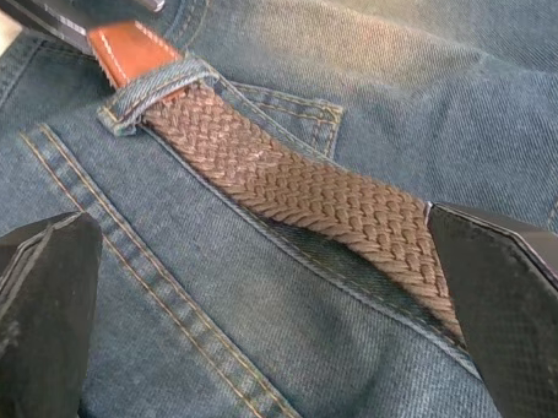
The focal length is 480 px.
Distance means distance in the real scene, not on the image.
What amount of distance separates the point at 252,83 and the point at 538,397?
164 mm

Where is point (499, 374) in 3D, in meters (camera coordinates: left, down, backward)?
(-0.036, 0.027, -0.082)

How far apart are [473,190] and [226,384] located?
0.115 metres

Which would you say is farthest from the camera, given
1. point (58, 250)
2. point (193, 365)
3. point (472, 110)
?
point (472, 110)

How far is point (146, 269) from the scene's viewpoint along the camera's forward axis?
16.3 centimetres

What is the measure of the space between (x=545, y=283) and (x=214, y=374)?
0.354 feet

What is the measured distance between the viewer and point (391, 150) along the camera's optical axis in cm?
19.4

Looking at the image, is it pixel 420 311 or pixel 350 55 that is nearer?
pixel 420 311

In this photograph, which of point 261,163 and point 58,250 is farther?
point 261,163

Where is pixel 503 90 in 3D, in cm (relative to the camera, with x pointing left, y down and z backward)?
(-9.6, -5.1, -21.0)

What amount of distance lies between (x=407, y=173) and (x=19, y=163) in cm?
15.0

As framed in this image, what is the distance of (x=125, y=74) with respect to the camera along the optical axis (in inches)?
7.02

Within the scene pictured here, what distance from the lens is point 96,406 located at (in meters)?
0.147

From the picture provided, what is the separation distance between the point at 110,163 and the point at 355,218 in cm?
9.3

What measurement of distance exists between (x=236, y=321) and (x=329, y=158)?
7.3 cm

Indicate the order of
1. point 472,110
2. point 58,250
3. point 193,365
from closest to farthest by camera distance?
1. point 58,250
2. point 193,365
3. point 472,110

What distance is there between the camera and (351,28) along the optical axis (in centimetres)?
22.9

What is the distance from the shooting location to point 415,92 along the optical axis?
0.209 metres

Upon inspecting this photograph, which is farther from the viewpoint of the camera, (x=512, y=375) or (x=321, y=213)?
(x=321, y=213)

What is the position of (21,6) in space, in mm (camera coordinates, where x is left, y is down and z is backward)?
(104, -82, -180)

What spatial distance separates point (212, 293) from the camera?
16.1 centimetres

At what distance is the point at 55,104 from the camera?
0.196 meters

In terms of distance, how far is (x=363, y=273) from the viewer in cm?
16.4
